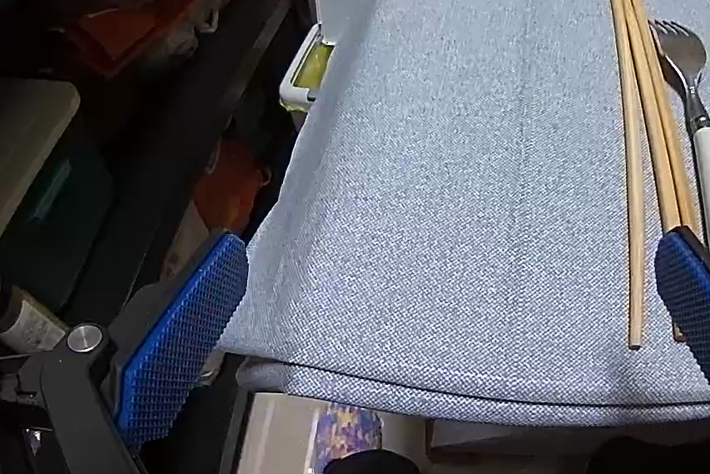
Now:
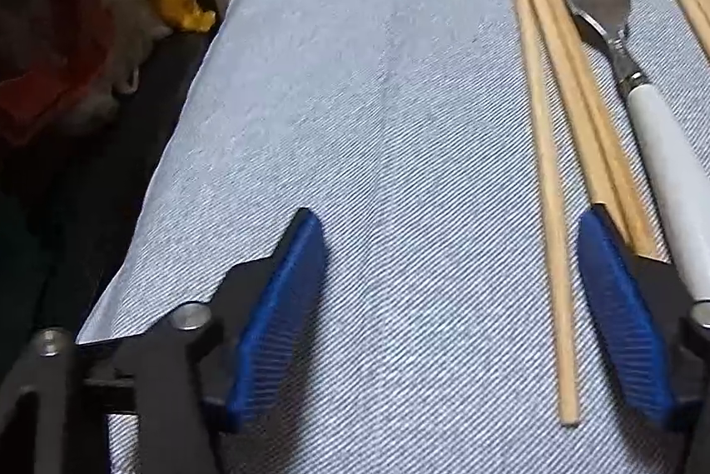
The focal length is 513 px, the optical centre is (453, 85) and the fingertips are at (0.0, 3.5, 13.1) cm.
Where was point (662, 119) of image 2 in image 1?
out of view
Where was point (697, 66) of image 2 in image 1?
out of view
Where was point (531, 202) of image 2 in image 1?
[621, 199]
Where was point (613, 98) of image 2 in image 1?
[683, 131]
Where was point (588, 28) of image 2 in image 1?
[670, 71]
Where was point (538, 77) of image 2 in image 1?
[632, 105]
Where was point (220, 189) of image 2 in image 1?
[395, 162]
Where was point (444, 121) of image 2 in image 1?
[564, 131]
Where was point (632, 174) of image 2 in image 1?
[690, 190]
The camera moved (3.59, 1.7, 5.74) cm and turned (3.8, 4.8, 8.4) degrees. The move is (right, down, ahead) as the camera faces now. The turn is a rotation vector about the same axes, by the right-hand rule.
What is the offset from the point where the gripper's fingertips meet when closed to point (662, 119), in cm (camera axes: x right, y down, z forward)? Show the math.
Match in image 1: out of view, so can't triangulate
Depth by eye ≈ 14.5 cm
Right of the camera ≈ 6.3 cm
Down from the camera ≈ 1.0 cm
From the fingertips = (right, down, depth) - fingertips = (6.3, 1.0, 14.5) - (0.0, 3.5, 13.1) = (6.3, -2.5, 1.4) cm
Would the fingertips close on that exact spot? no
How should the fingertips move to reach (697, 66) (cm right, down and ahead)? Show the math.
Match in image 1: out of view, so can't triangulate
Depth by eye ≈ 17.9 cm
Right of the camera ≈ 9.3 cm
Down from the camera ≈ -0.7 cm
From the fingertips = (right, down, depth) - fingertips = (9.3, -0.7, 17.9) - (0.0, 3.5, 13.1) = (9.3, -4.2, 4.8) cm
Would the fingertips close on that exact spot? no
